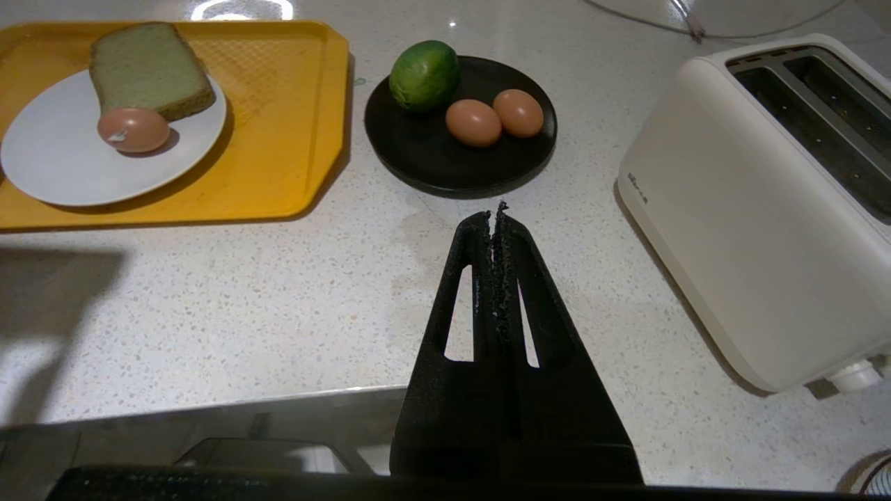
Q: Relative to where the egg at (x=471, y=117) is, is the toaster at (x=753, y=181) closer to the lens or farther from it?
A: closer
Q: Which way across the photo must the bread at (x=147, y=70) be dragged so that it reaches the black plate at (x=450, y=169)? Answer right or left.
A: right
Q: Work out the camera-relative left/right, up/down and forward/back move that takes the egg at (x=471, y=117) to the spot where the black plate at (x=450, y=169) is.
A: 2.1 cm to the left / 5.0 cm down / 1.0 cm forward
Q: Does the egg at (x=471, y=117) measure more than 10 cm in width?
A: no
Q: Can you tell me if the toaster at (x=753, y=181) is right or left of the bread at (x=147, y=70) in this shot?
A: right
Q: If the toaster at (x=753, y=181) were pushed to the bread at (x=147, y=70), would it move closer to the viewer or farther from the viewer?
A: farther
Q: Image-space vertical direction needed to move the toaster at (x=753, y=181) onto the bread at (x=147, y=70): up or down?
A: up
